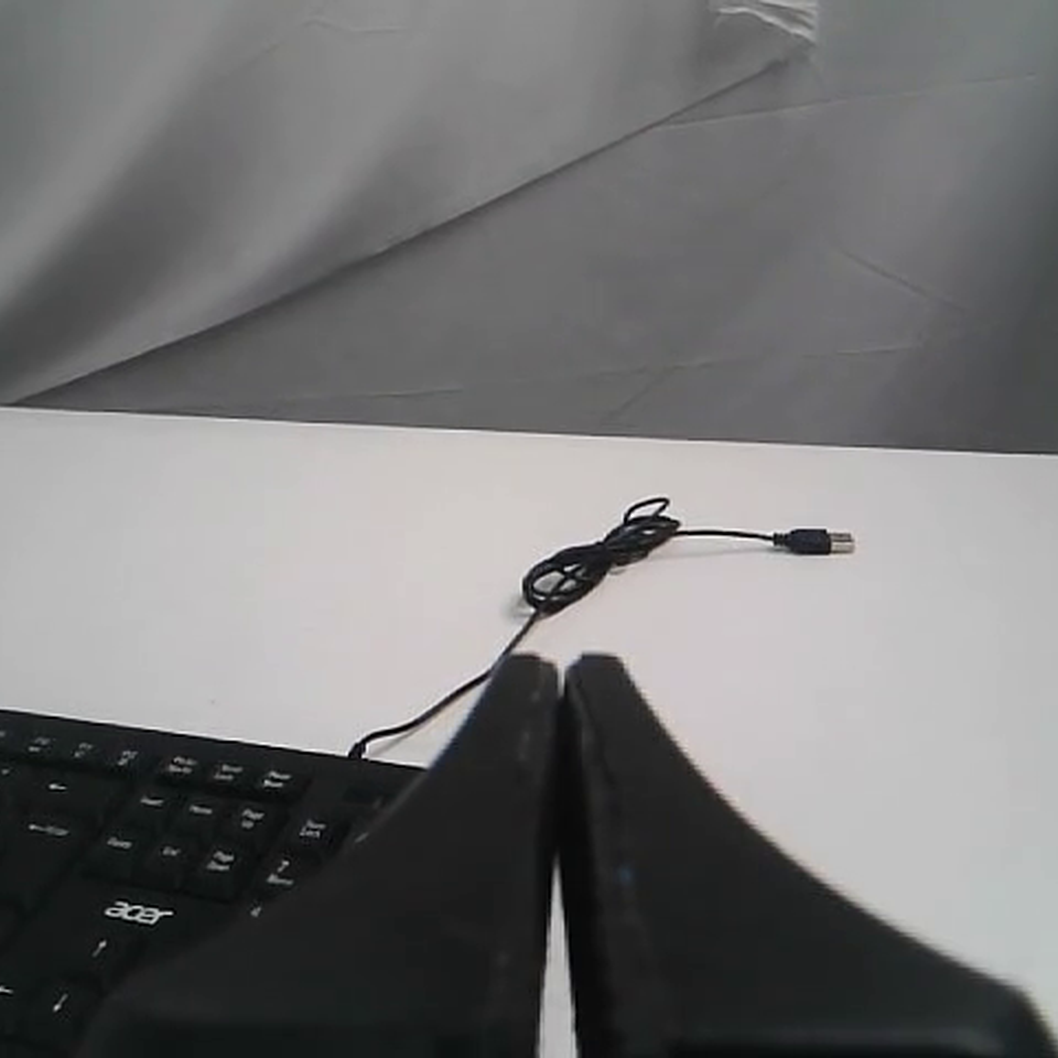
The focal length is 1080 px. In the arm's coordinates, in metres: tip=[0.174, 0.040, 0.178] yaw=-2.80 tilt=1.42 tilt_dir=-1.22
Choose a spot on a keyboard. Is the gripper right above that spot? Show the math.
Keyboard: at (34, 858)
Spot straight below the gripper: below the picture
Offset right in the picture ≈ -0.181 m
Offset up in the picture ≈ 0.172 m
Picture right, in the arm's axes = (cos(yaw), sin(yaw)) = (cos(-2.80), sin(-2.80)) = (-0.942, -0.335)
Picture up, in the arm's axes = (-sin(yaw), cos(yaw)) = (0.335, -0.942)
Move = offset right · picture right + offset up · picture up = -0.181 · (-0.942, -0.335) + 0.172 · (0.335, -0.942) = (0.228, -0.101) m
Goal = tip + move = (0.174, 0.040) + (0.228, -0.101) = (0.402, -0.061) m
Distance to move = √(0.228² + (-0.101)²) = 0.249 m
Lined up (within 0.02 m)? 0.249 ≥ 0.02, so no
